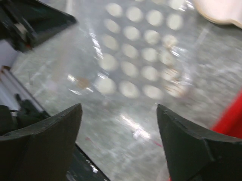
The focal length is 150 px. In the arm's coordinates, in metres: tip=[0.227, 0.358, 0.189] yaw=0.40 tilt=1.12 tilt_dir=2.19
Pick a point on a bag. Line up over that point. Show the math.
Bag: at (140, 49)
Going straight down, the gripper lands at: (157, 114)
Offset right in the image: about -0.032 m
Offset up in the image: about 0.147 m
Image right, in the arm's axes = (cos(yaw), sin(yaw)) = (cos(0.40), sin(0.40)) = (0.921, 0.389)
Image up, in the arm's axes = (-sin(yaw), cos(yaw)) = (-0.389, 0.921)
Move = offset right * image right + offset up * image up = -0.032 * (0.921, 0.389) + 0.147 * (-0.389, 0.921) = (-0.087, 0.123) m
Target = tip + move = (0.227, 0.358) + (-0.087, 0.123) = (0.140, 0.481) m
Distance to move = sqrt((-0.087)^2 + 0.123^2) = 0.151 m
Lined up before moving (within 0.02 m)? 0.151 >= 0.02, so no
